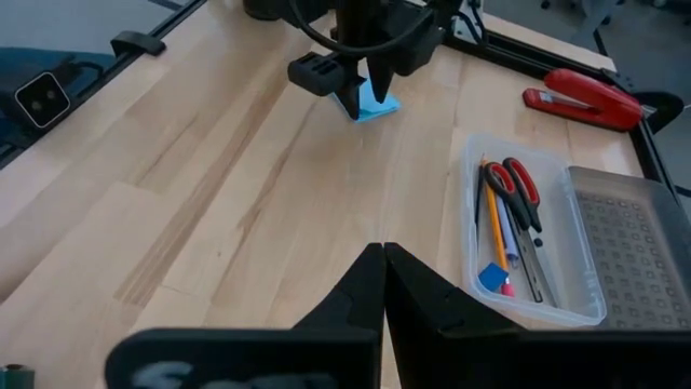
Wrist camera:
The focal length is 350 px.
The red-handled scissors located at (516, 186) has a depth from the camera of 0.42 m.
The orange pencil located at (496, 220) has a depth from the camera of 0.39 m.
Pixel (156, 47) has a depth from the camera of 0.45 m.
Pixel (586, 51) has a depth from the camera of 0.71 m.
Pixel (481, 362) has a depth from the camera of 0.04 m.
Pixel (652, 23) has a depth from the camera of 3.11 m.
